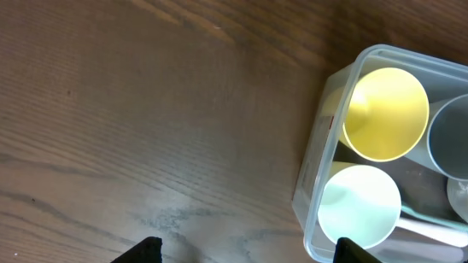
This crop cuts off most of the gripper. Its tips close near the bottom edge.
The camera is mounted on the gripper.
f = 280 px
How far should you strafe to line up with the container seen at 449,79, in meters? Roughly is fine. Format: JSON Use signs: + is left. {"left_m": -0.17}
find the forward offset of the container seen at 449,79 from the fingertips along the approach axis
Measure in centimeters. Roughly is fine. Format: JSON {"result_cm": 17}
